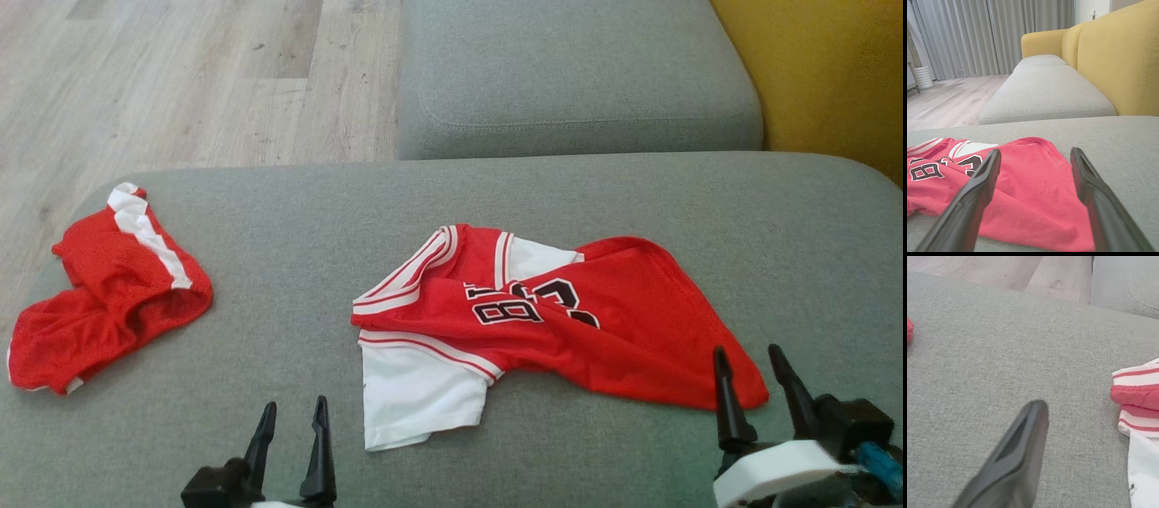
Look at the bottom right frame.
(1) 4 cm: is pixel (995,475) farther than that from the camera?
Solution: yes
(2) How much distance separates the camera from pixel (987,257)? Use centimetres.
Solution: 178.2 cm
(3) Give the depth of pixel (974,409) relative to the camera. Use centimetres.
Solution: 26.1 cm
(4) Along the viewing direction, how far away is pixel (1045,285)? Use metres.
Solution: 1.601 m
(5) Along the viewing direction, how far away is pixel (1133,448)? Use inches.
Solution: 9.0 in
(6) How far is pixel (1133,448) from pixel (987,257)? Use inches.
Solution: 66.8 in
